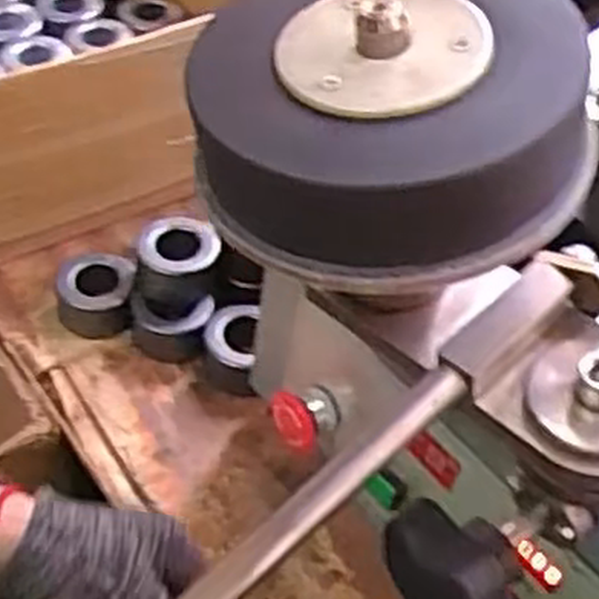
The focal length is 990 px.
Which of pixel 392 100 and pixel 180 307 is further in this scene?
pixel 180 307

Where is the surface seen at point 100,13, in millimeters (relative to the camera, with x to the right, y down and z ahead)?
(-185, -267, 901)

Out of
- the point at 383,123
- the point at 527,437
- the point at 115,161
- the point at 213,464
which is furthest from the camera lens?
the point at 115,161

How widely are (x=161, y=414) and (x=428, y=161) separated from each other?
0.447m

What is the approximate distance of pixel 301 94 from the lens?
316mm

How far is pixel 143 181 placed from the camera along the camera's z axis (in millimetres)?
796

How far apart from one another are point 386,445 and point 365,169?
0.100 meters

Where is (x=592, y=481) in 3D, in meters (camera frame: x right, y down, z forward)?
(0.100, 0.062, 0.349)

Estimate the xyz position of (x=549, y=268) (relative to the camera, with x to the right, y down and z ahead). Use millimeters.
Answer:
(94, -12, 380)

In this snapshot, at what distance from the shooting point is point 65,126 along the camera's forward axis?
28.27 inches

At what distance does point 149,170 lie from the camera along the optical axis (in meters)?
0.793

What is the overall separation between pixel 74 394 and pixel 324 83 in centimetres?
45.4

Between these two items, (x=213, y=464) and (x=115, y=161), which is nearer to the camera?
(x=213, y=464)

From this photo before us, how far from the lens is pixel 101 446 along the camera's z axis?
68.7 cm

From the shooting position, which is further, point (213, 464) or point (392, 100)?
point (213, 464)

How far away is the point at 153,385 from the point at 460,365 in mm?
397

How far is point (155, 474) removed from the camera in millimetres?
673

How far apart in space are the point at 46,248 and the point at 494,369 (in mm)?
514

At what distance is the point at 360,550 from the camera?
25.22 inches

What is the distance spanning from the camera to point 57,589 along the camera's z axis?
0.468m

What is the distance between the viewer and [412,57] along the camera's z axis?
1.056 ft

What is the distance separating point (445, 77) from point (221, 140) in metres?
0.073

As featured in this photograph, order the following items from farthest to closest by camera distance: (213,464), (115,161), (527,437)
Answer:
(115,161) > (213,464) > (527,437)
